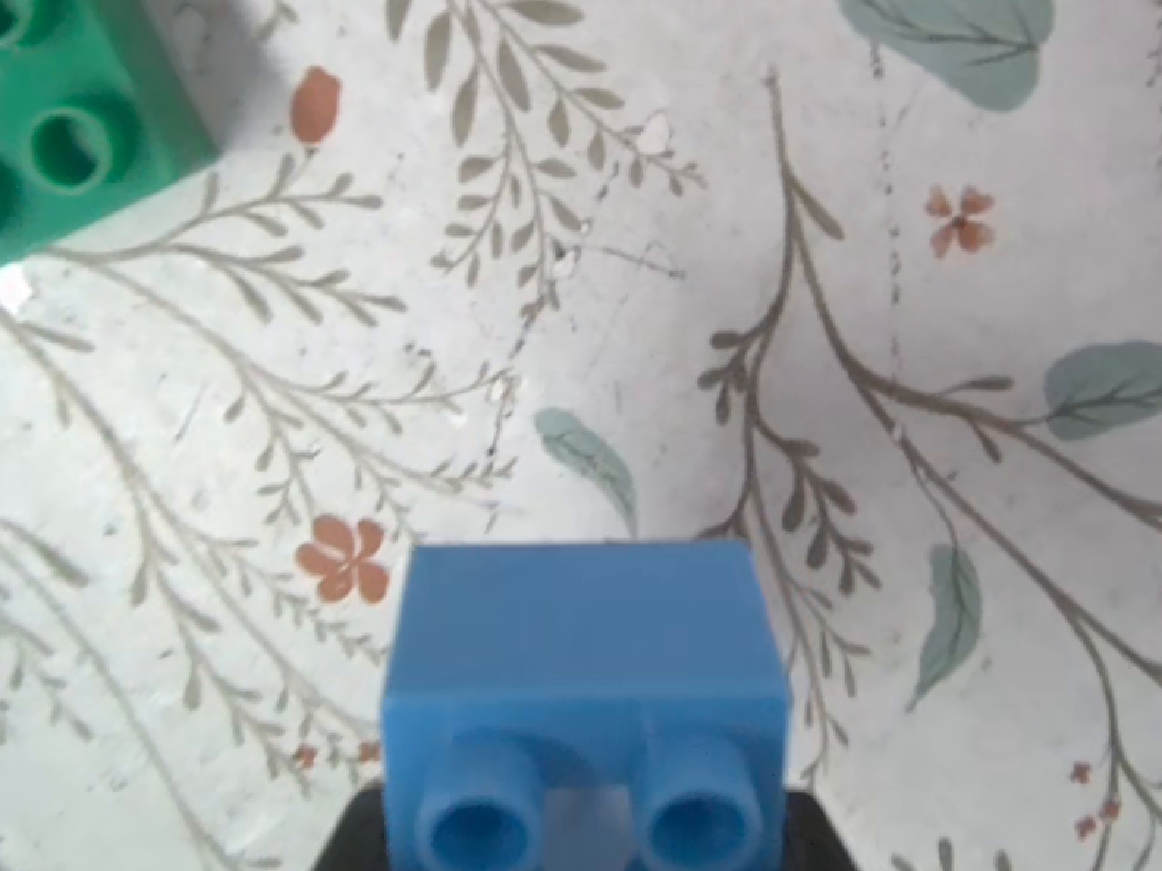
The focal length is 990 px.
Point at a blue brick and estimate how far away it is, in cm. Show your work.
Pixel: (589, 692)
Opposite edges: (392, 866), (778, 866)
Apparent span = 778 - 392 = 386 px
True span ~ 2.9 cm
Depth = focal length * true span / apparent span = 990 * 2.9 / 386 = 7.4 cm
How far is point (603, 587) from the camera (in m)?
0.082
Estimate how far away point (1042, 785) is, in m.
0.171
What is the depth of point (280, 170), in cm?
13.5
